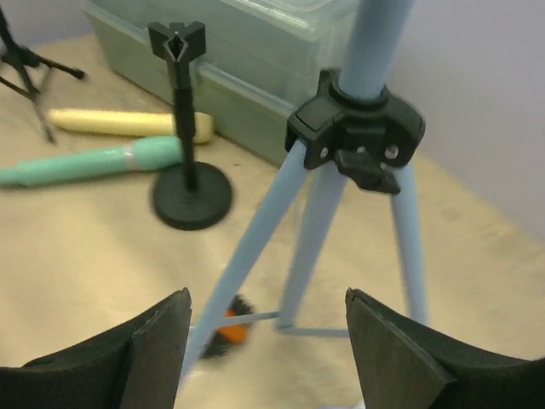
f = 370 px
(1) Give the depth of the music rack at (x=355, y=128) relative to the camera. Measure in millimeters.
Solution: ~157 mm
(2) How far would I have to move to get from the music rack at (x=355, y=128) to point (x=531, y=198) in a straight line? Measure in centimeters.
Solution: ~46.6 cm
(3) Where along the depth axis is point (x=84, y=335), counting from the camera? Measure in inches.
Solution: ~14.6 in
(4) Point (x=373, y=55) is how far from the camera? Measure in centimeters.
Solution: ~14.4 cm
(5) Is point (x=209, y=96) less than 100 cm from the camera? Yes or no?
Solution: yes
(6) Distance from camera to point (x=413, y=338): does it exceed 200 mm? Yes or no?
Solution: no
